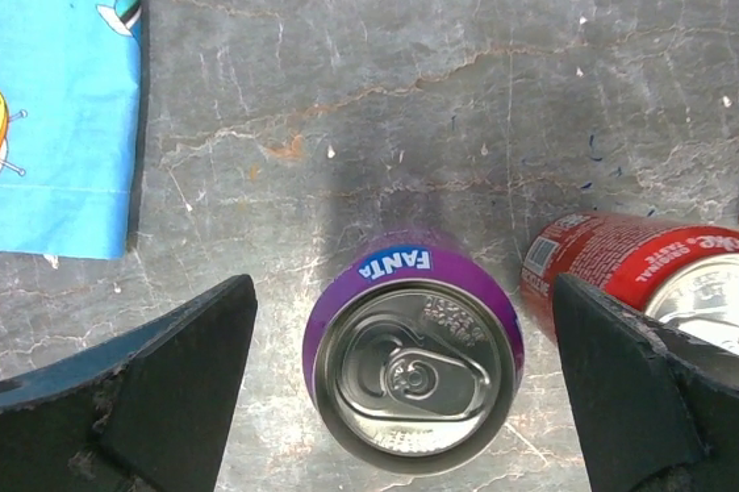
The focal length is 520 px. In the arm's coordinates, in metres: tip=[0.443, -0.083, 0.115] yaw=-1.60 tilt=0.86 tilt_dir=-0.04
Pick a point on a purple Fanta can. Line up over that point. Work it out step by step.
Purple Fanta can: at (414, 366)
Where the gripper would land: (400, 286)
Gap right in the picture: about 0.004 m
Gap up in the picture: about -0.019 m
Picture right, in the arm's axes = (cos(yaw), sin(yaw)) = (cos(-1.60), sin(-1.60)) = (-0.029, -1.000)
Picture up, in the arm's axes = (-sin(yaw), cos(yaw)) = (1.000, -0.029)
Move = gap right * picture right + gap up * picture up = 0.004 * (-0.029, -1.000) + (-0.019) * (1.000, -0.029) = (-0.019, -0.003) m
Goal = tip + move = (0.443, -0.083) + (-0.019, -0.003) = (0.424, -0.086) m
Length of the move = sqrt((-0.019)^2 + (-0.003)^2) = 0.019 m
Lined up before the move (within 0.02 m)? 0.019 < 0.02, so yes
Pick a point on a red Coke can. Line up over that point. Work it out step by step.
Red Coke can: at (664, 274)
Where the gripper would land: (400, 286)
Gap right in the picture: about 0.071 m
Gap up in the picture: about 0.004 m
Picture right, in the arm's axes = (cos(yaw), sin(yaw)) = (cos(-1.60), sin(-1.60)) = (-0.029, -1.000)
Picture up, in the arm's axes = (-sin(yaw), cos(yaw)) = (1.000, -0.029)
Move = gap right * picture right + gap up * picture up = 0.071 * (-0.029, -1.000) + 0.004 * (1.000, -0.029) = (0.002, -0.071) m
Goal = tip + move = (0.443, -0.083) + (0.002, -0.071) = (0.445, -0.154) m
Length of the move = sqrt(0.002^2 + (-0.071)^2) = 0.071 m
Lined up before the move (within 0.02 m)? 0.071 >= 0.02, so no
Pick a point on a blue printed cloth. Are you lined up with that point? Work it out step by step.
Blue printed cloth: at (53, 76)
Where the gripper would land: (400, 286)
Gap right in the picture: about -0.155 m
Gap up in the picture: about 0.082 m
Picture right, in the arm's axes = (cos(yaw), sin(yaw)) = (cos(-1.60), sin(-1.60)) = (-0.029, -1.000)
Picture up, in the arm's axes = (-sin(yaw), cos(yaw)) = (1.000, -0.029)
Move = gap right * picture right + gap up * picture up = -0.155 * (-0.029, -1.000) + 0.082 * (1.000, -0.029) = (0.086, 0.153) m
Goal = tip + move = (0.443, -0.083) + (0.086, 0.153) = (0.529, 0.070) m
Length of the move = sqrt(0.086^2 + 0.153^2) = 0.176 m
Lined up (within 0.02 m)? 0.176 >= 0.02, so no
